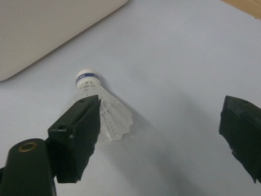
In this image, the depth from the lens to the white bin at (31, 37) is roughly nineteen centimetres.
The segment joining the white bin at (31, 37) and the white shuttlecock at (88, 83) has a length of eight centimetres.
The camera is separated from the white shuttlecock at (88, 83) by eighteen centimetres.
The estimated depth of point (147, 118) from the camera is nineteen centimetres.
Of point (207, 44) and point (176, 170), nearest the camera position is point (176, 170).
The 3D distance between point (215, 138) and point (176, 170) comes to five centimetres.
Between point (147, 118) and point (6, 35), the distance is sixteen centimetres.
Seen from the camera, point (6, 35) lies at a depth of eighteen centimetres.
